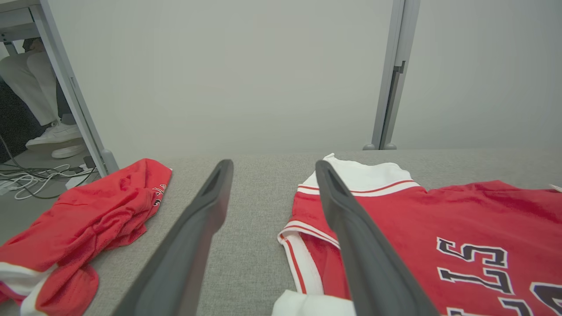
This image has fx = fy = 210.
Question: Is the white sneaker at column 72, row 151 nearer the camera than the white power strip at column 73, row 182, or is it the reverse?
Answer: The white power strip

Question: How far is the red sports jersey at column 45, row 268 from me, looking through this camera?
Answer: About 18.0 centimeters

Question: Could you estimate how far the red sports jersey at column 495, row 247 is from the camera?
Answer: About 20.4 centimeters

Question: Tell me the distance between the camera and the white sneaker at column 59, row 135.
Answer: About 118.7 centimeters

